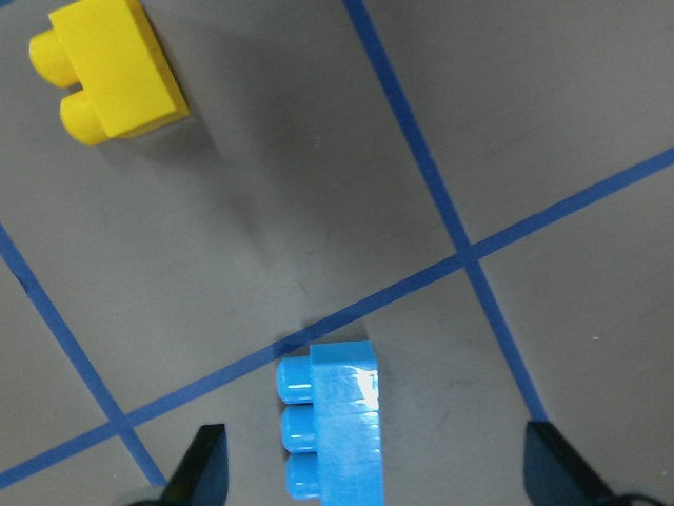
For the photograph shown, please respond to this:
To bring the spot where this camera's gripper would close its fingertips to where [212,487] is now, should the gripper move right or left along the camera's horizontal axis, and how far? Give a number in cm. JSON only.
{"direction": "left", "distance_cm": 4.6}

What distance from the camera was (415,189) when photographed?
0.936ft

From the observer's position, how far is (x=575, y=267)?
302 mm

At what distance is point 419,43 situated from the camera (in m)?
0.271

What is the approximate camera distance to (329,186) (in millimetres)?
281

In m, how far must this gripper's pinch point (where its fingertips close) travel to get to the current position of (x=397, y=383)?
0.151

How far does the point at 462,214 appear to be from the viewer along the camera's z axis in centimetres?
29.0

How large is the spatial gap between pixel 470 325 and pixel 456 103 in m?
0.133

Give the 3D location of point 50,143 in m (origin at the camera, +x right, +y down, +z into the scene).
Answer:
(-0.158, -0.061, 0.266)

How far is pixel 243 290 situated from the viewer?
290 mm

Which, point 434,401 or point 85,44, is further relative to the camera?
point 434,401

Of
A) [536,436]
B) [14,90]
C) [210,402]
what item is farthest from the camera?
[210,402]

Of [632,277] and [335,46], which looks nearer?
[335,46]

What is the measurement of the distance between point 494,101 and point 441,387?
17.6 centimetres

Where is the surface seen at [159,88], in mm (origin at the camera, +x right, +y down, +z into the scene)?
(-87, -81, 236)

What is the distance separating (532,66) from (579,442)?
24.3cm

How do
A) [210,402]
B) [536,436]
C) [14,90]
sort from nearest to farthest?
1. [536,436]
2. [14,90]
3. [210,402]

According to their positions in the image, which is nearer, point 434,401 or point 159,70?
point 159,70

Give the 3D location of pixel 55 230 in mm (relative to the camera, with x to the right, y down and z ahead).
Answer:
(-160, -14, 275)

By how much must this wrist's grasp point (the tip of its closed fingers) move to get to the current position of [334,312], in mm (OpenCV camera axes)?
(-16, -23, 136)

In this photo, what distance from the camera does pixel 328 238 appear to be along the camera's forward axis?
287 millimetres

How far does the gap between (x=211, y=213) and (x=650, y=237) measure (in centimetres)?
26.7

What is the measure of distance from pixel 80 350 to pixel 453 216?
23.5 centimetres

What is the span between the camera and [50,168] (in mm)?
268

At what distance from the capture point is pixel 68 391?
29.3 cm

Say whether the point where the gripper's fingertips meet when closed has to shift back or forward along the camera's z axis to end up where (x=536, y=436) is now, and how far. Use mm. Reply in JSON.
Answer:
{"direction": "back", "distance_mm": 24}

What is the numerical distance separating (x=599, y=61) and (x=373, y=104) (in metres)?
0.133
